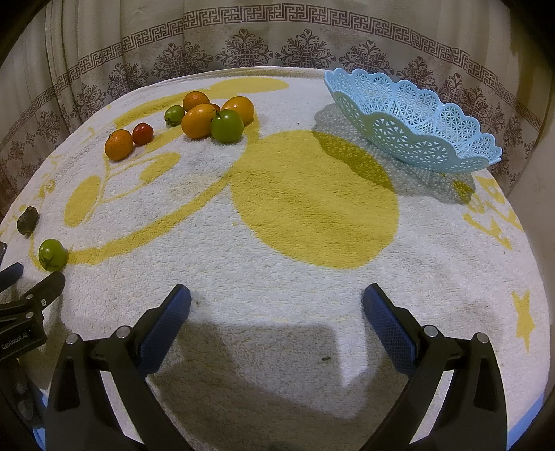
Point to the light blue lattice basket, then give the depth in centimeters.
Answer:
[412, 121], 22.7 centimeters

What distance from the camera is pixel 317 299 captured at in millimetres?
107

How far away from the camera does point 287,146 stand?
7.58 inches

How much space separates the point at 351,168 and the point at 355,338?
0.134 metres

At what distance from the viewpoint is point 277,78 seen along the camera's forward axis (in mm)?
357

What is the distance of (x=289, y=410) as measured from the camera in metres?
0.072

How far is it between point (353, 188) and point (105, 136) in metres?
0.346

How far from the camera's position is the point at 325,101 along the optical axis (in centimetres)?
26.3

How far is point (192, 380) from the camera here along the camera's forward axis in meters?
0.080

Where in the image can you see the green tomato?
(52,254)

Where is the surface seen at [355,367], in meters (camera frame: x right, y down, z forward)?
(0.039, 0.069, 0.083)

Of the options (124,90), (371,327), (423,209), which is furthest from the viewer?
(124,90)

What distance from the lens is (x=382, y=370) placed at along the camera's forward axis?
8.0 cm

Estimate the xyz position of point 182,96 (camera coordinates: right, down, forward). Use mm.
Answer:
(-159, -224, 290)

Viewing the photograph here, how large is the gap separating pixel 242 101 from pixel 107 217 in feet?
0.599

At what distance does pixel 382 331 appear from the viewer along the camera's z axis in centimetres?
8.1

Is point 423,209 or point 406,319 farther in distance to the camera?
point 423,209

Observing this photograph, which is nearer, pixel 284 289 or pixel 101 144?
pixel 284 289

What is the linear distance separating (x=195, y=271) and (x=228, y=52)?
535mm
